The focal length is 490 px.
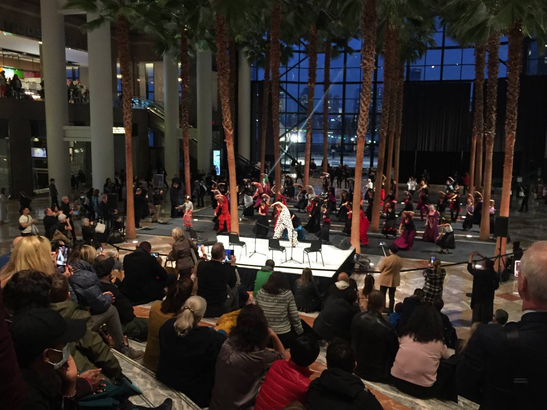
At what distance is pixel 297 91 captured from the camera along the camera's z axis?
41.2 metres

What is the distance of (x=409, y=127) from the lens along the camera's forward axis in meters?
37.5

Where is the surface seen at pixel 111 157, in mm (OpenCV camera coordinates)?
(-7349, -2158, 22256)

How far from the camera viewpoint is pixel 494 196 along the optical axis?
29381 mm

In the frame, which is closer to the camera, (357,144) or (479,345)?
(479,345)

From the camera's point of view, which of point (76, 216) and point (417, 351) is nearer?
point (417, 351)

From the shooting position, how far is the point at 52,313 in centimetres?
223

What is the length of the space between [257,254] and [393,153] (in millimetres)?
24986

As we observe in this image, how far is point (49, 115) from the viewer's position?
74.1 ft

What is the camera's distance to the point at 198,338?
15.0 ft

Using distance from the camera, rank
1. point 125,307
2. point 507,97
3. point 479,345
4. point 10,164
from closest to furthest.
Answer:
point 479,345
point 125,307
point 507,97
point 10,164

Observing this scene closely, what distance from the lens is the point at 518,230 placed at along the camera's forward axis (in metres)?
19.2

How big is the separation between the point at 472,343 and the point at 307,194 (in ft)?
60.1

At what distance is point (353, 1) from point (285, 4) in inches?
236

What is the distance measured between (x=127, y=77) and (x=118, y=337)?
11486mm

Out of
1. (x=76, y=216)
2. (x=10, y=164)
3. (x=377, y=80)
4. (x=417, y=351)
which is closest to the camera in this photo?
(x=417, y=351)

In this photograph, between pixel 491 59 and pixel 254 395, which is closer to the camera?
pixel 254 395

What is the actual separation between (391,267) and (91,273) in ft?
20.5

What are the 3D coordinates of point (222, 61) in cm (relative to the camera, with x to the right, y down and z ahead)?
(-164, -459, 1563)

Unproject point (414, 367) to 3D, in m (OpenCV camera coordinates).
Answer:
(1.53, 1.76, 5.39)

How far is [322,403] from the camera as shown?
11.2 ft

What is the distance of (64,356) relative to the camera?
262 cm

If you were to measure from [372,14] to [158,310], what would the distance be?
1159 cm
